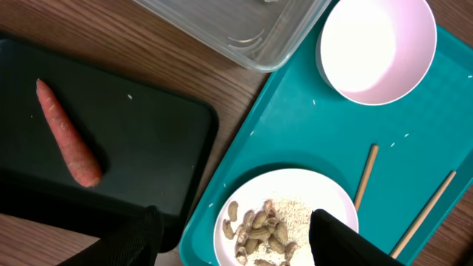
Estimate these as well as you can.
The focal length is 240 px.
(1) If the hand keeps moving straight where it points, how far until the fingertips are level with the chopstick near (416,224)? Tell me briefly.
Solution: Along the tool axis, the chopstick near (416,224) sits beyond the tool tip by 17 cm.
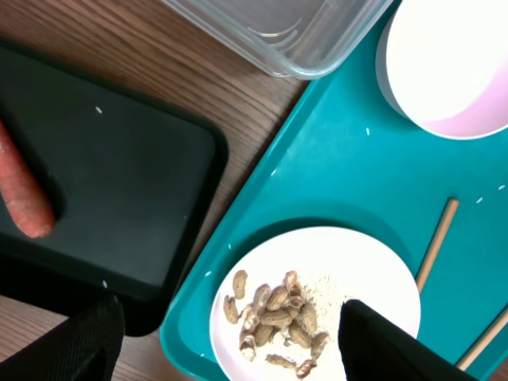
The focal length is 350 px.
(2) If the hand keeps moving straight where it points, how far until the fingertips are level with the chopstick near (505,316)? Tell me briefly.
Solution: Along the tool axis, the chopstick near (505,316) sits beyond the tool tip by 17 cm.
